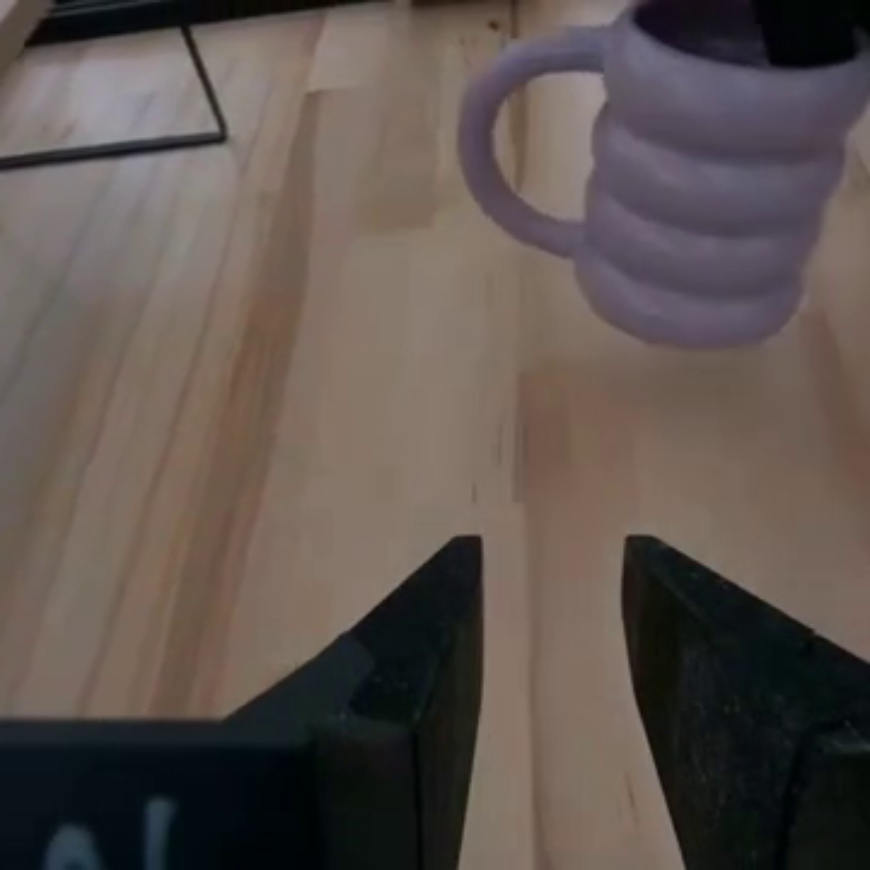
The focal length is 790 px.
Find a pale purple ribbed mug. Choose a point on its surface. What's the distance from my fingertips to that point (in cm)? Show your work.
Where the fingertips would meet: pixel (566, 579), depth: about 11.0 cm
Pale purple ribbed mug: pixel (716, 143), depth: about 22.7 cm
Forward = object depth - fingertip depth = 22.7 - 11.0 = 11.7 cm
Right of the fingertips: about 5.5 cm
Down from the fingertips: about -10.6 cm
Straight-line distance = sqrt(forward^2 + right^2 + down^2) = sqrt(11.7^2 + 5.5^2 + (-10.6)^2) = 16.7 cm
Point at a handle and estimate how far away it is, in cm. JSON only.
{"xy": [566, 51], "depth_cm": 24.5}
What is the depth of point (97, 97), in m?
0.545
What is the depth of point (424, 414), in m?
0.345
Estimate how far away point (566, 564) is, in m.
0.295
